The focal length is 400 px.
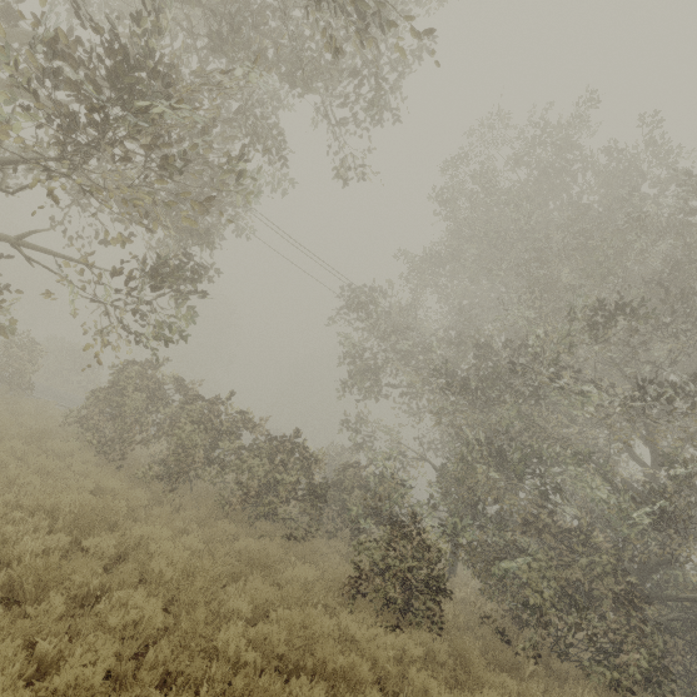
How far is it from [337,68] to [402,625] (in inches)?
440

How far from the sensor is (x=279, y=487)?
10.6m

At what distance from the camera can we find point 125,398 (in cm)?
1183

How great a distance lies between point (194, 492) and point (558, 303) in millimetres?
12621

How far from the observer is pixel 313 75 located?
26.2ft

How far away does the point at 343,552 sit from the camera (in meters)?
11.9

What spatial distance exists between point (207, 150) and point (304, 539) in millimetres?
9892

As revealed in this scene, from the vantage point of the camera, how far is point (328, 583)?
328 inches

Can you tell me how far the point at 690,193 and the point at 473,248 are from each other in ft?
18.5

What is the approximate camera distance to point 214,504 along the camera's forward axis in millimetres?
10518

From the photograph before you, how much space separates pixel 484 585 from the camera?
9.94m

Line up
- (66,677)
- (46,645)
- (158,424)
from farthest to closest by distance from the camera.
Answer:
(158,424)
(46,645)
(66,677)

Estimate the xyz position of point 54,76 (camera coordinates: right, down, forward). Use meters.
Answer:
(-3.16, -2.90, 4.22)

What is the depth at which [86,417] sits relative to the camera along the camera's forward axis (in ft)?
42.2

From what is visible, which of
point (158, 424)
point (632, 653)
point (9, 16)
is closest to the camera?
point (9, 16)

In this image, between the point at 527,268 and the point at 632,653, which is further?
the point at 527,268

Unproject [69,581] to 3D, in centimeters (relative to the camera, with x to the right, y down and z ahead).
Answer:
(-347, 290, 478)

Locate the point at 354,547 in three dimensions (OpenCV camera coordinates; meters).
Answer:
(0.12, 4.30, 8.57)

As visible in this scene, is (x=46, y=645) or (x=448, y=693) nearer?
(x=46, y=645)

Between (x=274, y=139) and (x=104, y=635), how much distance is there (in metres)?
8.60

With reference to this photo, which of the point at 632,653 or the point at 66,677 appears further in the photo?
the point at 632,653

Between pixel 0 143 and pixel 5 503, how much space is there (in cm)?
553
